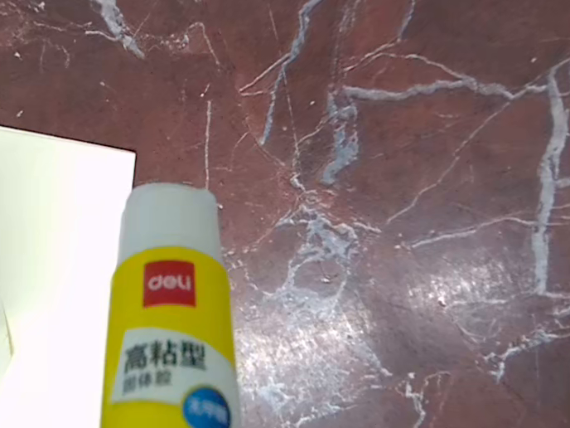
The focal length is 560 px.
In this photo, of the glue stick at x=172, y=364 and pixel x=249, y=123, the one closer to the camera is the glue stick at x=172, y=364.
Out of pixel x=334, y=396 and pixel x=511, y=94, the one further from the camera is pixel x=334, y=396.
The range from the camera to pixel x=52, y=33 is 23.0 cm.
In camera coordinates, pixel x=427, y=254 has a depth of 25.6 cm.
Pixel x=502, y=288 is at a depth of 25.9 cm.
Pixel x=65, y=119 has a depth from the camera of 24.0 cm.
The segment joining pixel x=502, y=288 and the glue stick at x=172, y=364 has a length of 19.6 cm.
